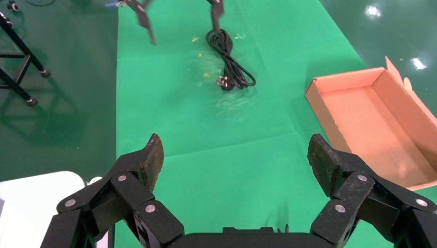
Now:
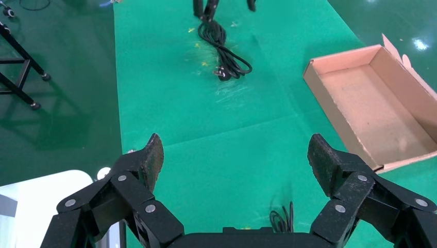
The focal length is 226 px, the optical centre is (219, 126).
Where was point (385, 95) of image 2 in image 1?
[386, 118]
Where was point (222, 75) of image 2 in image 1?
[225, 85]
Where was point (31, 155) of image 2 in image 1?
[23, 152]
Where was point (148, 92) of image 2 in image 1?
[147, 100]
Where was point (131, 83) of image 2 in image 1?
[130, 90]
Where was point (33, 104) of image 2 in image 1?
[30, 100]
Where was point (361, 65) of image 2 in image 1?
[363, 86]
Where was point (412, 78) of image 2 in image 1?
[414, 104]
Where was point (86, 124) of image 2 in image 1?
[82, 123]
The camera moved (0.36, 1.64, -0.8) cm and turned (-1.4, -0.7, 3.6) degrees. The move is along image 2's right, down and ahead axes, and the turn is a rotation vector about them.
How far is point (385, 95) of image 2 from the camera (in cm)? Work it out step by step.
In image 1: (386, 118)
Lens distortion: small
Without the rotation = (386, 118) rotated by (1.4, 0.7, -3.6) degrees = (390, 102)
Disparity in y = 102 − 95 = 7 px, too small to triangulate
Depth by eye ≈ 47.7 cm
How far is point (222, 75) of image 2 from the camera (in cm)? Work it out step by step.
In image 1: (225, 85)
Lens distortion: small
Without the rotation = (225, 85) rotated by (1.4, 0.7, -3.6) degrees = (225, 79)
Disparity in y = 79 − 75 = 4 px, too small to triangulate
Depth by eye ≈ 49.0 cm
